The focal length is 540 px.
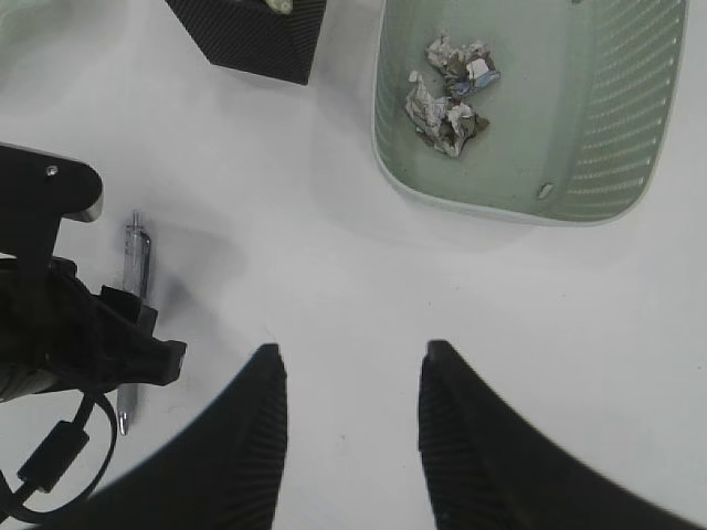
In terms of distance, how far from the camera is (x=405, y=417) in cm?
36.6

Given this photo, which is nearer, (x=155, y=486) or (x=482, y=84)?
(x=155, y=486)

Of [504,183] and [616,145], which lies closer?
[616,145]

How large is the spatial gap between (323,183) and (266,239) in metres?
0.055

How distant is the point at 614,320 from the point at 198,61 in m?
0.339

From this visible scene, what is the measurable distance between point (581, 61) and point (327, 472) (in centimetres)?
32.7

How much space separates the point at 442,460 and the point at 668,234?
0.338m

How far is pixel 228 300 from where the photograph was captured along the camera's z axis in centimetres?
37.5

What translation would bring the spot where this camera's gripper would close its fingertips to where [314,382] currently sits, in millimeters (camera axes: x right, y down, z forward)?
(-27, 69, 248)

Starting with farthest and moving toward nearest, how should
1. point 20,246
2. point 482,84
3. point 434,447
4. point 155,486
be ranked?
1. point 482,84
2. point 20,246
3. point 434,447
4. point 155,486

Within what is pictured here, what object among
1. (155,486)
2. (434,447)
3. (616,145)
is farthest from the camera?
(616,145)

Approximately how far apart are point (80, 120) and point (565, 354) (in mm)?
373

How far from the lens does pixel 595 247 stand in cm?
37.0

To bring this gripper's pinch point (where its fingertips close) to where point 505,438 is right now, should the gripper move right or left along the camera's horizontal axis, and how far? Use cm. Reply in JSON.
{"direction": "right", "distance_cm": 2.3}

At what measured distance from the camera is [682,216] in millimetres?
370

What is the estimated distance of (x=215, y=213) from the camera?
0.379 meters

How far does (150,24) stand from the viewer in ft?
1.283

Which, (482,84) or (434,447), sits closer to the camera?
(434,447)

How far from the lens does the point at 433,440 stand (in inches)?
4.11

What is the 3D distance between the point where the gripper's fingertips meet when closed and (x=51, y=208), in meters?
0.174

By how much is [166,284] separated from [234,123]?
0.402ft

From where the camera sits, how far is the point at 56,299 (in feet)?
0.819

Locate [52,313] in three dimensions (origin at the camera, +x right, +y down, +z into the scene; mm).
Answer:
(-137, 31, 247)

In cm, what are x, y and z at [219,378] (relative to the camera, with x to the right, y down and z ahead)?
(-9.3, 9.1, 37.1)

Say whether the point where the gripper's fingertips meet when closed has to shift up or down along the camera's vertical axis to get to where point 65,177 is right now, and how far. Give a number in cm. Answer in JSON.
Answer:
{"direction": "up", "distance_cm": 5.4}

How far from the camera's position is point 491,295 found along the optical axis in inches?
14.57

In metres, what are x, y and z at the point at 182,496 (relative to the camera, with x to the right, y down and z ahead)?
(-0.021, 0.031, 0.066)
